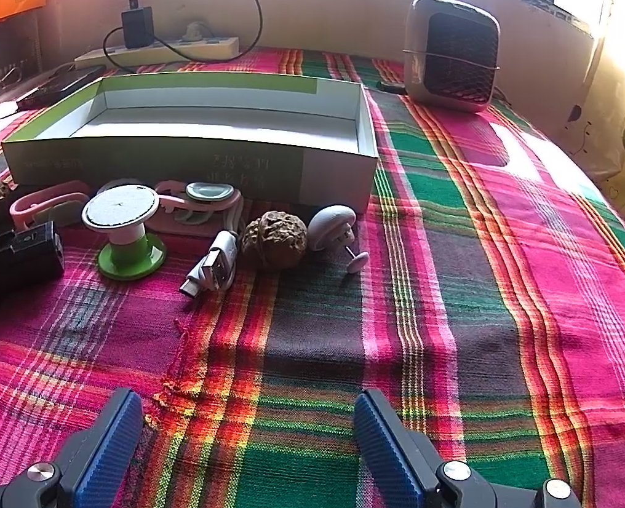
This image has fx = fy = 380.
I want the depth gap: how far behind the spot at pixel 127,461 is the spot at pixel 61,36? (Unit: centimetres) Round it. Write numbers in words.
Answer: forty-four centimetres
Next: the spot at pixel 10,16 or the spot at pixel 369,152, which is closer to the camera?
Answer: the spot at pixel 369,152
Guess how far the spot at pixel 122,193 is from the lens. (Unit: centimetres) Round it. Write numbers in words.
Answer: fifteen centimetres
